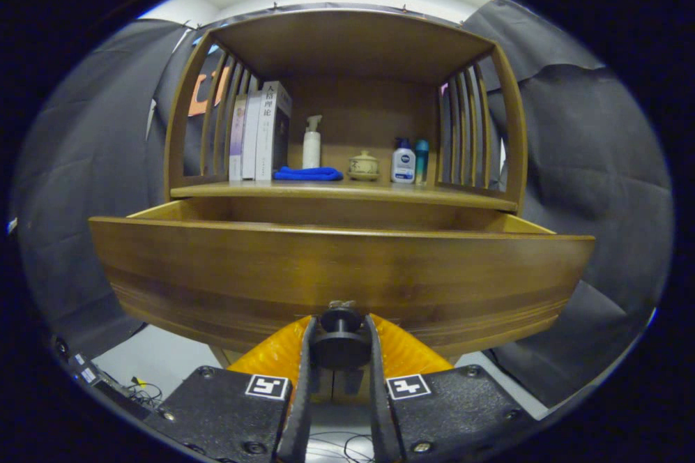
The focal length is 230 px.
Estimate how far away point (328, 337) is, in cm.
10.1
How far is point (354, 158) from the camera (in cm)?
51.0
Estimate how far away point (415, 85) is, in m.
0.505
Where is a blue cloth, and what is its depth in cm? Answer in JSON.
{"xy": [311, 174], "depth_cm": 45.4}
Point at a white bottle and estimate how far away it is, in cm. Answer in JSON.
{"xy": [404, 157], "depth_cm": 53.8}
